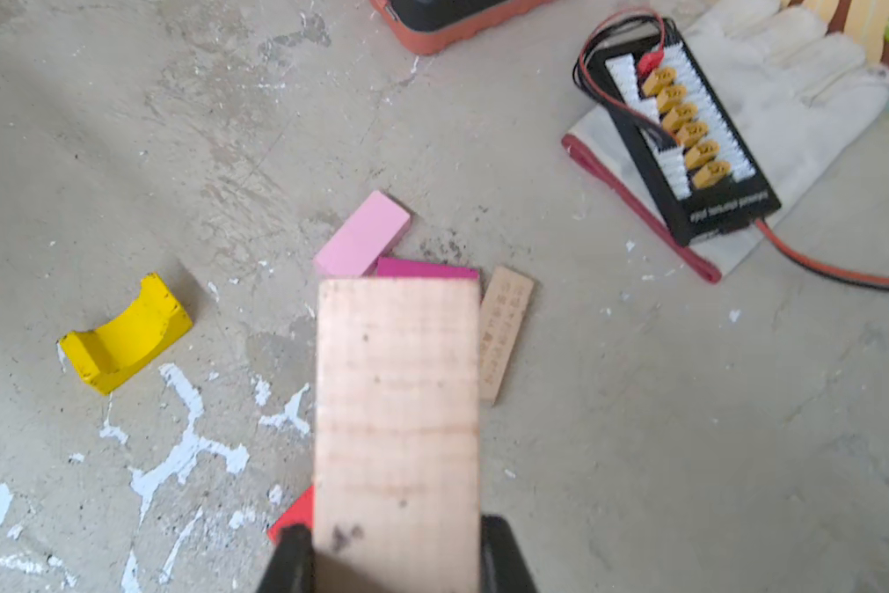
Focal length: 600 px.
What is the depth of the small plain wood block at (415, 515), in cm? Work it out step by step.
Real span ≈ 2.4 cm
Endpoints: (314, 515), (479, 516)
Apparent span = √((479 − 314)² + (516 − 515)²) = 165 px
Depth = focal length × real span / apparent span = 600 × 2.4 / 165 = 8.7 cm
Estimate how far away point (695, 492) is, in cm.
31.9
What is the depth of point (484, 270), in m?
0.37
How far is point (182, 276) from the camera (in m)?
0.36
